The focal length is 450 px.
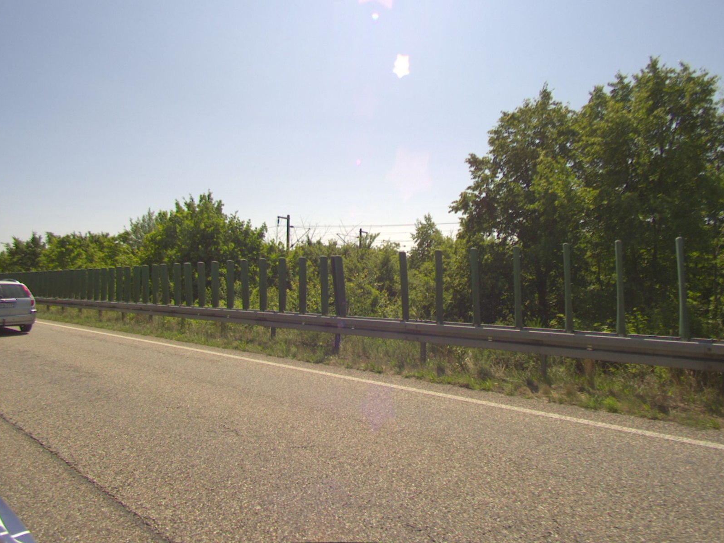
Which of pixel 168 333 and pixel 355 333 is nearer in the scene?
pixel 355 333

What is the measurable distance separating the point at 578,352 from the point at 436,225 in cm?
2036

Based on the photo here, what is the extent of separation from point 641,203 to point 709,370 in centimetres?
531

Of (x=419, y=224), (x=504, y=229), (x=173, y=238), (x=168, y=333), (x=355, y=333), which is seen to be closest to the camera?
(x=355, y=333)

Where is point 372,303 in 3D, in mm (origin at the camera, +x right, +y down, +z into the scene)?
(379, 1178, 16851)

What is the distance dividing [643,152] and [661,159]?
4.57 ft

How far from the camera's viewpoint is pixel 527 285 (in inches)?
537

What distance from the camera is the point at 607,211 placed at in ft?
35.3

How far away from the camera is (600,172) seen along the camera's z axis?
12384mm

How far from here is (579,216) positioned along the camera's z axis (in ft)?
38.3

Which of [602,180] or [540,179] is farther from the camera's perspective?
[540,179]

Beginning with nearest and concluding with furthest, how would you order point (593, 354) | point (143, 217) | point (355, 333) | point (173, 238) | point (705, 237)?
point (593, 354)
point (355, 333)
point (705, 237)
point (173, 238)
point (143, 217)

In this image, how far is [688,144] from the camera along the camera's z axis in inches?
392

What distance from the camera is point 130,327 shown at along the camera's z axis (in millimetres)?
13180

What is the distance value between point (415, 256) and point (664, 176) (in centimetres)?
1572

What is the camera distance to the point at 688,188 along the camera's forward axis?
10.3 m

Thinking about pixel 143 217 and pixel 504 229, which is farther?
pixel 143 217

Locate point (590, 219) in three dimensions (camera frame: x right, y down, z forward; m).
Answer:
(5.82, -1.29, 11.81)

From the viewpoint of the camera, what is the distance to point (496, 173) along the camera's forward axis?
13661mm

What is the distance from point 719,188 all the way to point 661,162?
1.18m

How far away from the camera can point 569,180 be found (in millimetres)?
10832

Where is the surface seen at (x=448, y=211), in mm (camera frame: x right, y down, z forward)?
(2574, -1742, 13567)

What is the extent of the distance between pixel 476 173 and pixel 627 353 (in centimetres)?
885
